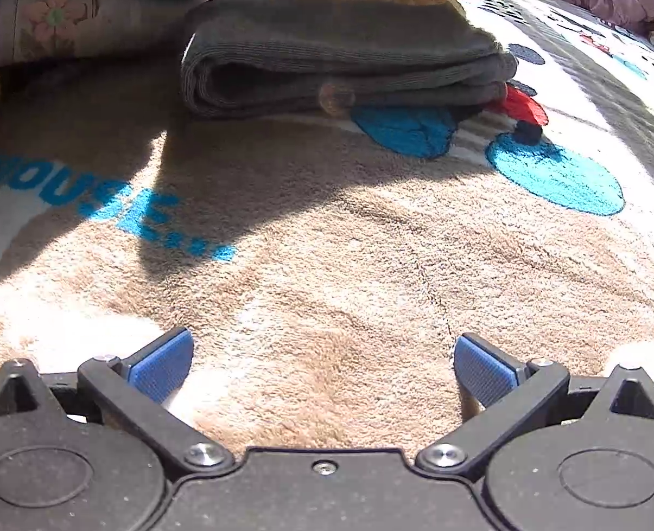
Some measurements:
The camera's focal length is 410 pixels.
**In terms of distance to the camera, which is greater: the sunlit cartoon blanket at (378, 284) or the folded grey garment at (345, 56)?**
The farther one is the folded grey garment.

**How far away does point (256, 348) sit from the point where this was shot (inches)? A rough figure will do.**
6 in or so.

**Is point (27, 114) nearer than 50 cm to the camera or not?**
yes

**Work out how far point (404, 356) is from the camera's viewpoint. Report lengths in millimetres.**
146 mm or so.

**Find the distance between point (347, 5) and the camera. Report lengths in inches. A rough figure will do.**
I'd say 10 in.

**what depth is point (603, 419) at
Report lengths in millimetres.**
Somewhere near 63 mm.

